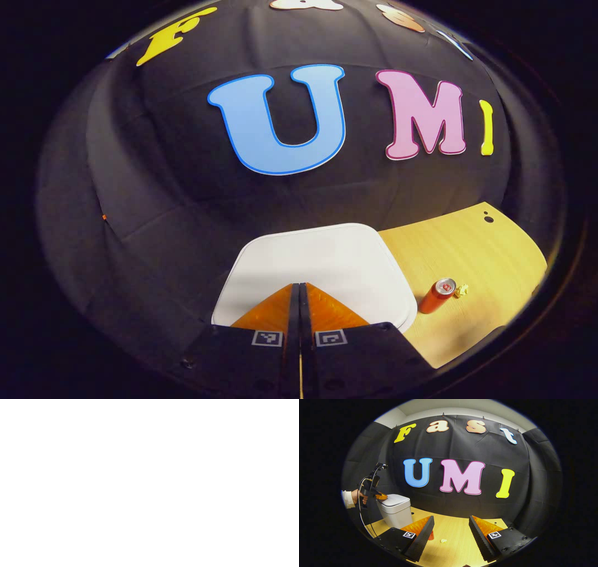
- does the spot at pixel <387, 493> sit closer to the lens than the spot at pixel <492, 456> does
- Nope.
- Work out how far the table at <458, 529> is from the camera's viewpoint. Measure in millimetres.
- Its depth is about 529 mm.
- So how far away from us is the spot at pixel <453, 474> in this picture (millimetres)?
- Maybe 625 mm.
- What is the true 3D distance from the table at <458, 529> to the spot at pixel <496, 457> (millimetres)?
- About 802 mm, straight-line.
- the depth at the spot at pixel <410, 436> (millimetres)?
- Depth: 586 mm.
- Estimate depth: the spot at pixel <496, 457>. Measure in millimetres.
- Approximately 540 mm.
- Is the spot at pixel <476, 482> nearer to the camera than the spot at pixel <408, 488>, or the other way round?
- Pretty sure it's the spot at pixel <476, 482>.
